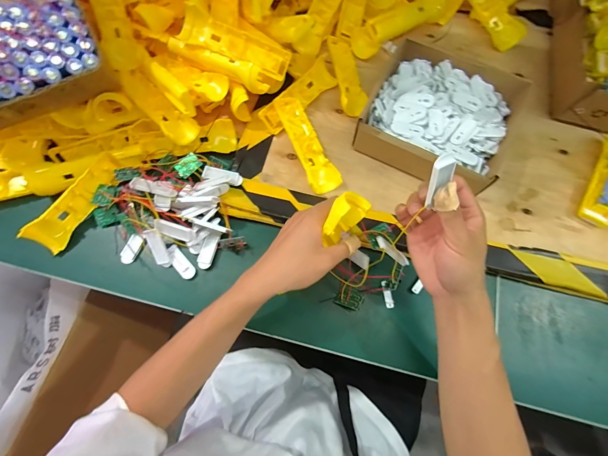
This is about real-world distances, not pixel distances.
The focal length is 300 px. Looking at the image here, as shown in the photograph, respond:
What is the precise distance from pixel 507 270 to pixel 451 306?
0.582 feet

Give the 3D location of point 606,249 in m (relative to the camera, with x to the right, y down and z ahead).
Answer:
(0.436, 0.031, 0.425)

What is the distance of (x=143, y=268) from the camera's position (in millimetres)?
420

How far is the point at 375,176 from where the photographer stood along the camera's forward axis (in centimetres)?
46.4

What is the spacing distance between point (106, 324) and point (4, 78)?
0.505 meters

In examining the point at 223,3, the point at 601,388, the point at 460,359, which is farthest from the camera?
the point at 223,3

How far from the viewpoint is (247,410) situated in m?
0.485

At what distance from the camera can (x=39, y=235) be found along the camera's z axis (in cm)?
40.9

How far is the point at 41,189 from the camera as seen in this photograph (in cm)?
44.7

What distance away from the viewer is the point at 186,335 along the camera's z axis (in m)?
0.328

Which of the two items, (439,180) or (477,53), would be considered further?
(477,53)

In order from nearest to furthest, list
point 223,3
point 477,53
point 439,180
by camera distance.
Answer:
point 439,180 < point 223,3 < point 477,53

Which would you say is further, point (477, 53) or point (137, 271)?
point (477, 53)

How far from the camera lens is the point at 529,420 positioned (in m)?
1.027

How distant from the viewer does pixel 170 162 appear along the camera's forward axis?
17.89 inches

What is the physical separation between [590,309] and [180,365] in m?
0.538

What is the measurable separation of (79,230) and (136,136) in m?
0.164

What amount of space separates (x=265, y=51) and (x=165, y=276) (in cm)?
35.8

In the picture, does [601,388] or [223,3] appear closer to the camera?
[601,388]

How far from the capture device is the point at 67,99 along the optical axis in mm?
407

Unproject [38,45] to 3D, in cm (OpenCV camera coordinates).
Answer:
(-31.0, -21.3, 34.5)

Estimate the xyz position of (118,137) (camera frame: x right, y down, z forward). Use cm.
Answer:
(-28.9, -14.1, 46.1)

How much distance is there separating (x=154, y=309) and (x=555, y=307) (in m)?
0.790
